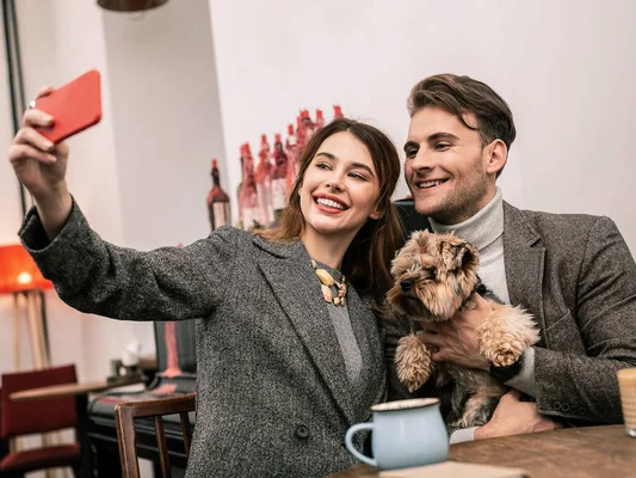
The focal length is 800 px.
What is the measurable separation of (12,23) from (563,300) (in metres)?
6.62

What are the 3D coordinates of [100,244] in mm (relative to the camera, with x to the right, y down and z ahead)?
(-394, 10, 1451)

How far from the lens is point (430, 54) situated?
310 cm

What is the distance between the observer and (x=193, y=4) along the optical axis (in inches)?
255

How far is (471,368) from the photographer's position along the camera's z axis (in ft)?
7.00

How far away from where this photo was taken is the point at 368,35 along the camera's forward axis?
342 cm

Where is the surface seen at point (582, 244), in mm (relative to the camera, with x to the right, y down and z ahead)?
(671, 14, 2044)

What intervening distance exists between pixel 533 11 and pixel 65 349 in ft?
18.4

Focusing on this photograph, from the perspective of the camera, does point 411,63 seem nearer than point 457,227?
No

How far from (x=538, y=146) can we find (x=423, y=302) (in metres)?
1.00

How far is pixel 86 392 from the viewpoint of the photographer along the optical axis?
482 centimetres

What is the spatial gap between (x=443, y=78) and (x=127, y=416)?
1.28 meters

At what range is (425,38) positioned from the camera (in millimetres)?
3117

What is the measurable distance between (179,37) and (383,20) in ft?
11.5

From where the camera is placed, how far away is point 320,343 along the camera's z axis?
1.90 m

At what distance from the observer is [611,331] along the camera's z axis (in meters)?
1.91

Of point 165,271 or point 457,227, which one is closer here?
point 165,271

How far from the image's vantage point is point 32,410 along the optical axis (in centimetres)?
571

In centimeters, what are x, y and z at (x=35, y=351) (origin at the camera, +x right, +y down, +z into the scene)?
(-240, 96, 678)

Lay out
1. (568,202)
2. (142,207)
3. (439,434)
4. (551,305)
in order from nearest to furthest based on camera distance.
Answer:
1. (439,434)
2. (551,305)
3. (568,202)
4. (142,207)

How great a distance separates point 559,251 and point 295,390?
777 millimetres

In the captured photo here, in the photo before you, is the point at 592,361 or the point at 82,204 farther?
the point at 82,204

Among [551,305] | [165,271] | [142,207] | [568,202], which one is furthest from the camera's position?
[142,207]
